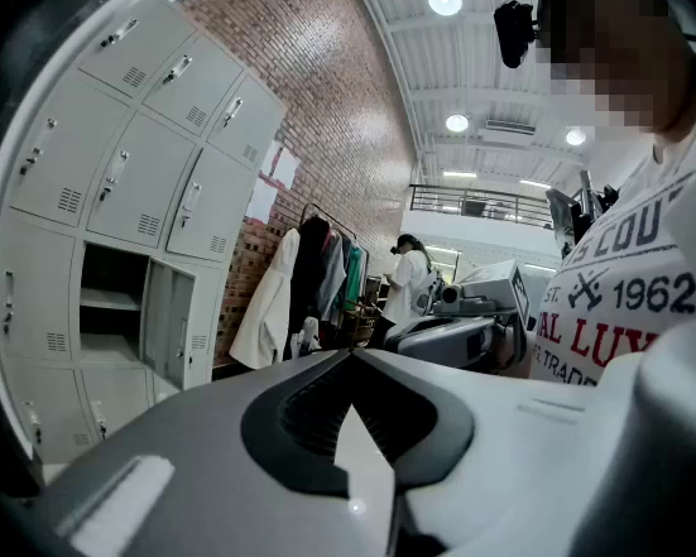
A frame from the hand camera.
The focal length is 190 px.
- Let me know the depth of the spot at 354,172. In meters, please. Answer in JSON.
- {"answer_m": 2.33}
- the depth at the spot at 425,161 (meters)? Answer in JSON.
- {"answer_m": 5.04}
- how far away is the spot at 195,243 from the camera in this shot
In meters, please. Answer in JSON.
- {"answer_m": 0.63}
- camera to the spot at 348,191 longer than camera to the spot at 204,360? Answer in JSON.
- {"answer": true}
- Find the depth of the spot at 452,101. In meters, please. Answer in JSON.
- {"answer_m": 3.16}
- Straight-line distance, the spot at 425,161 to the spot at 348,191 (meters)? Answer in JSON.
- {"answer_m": 4.42}
